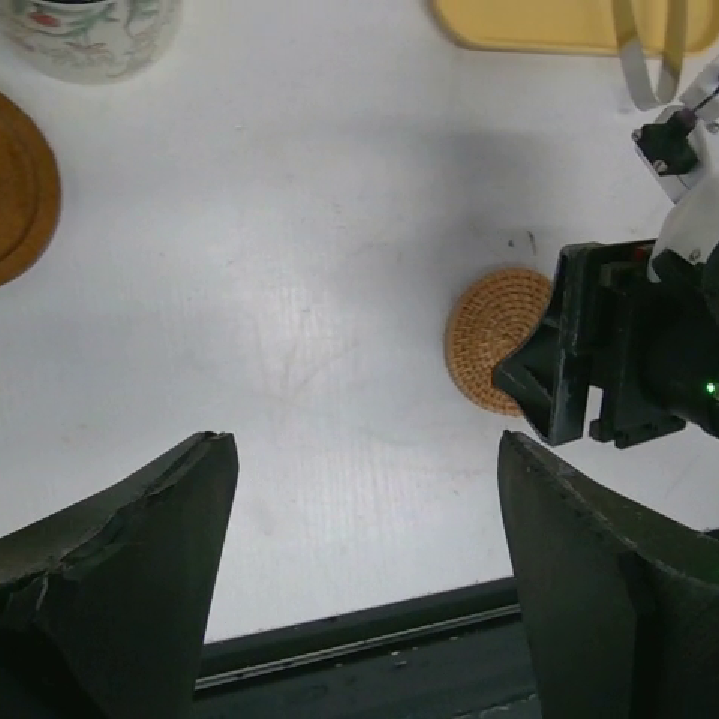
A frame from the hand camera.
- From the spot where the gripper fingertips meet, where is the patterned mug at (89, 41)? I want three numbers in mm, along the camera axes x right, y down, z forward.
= -121, -160, 131
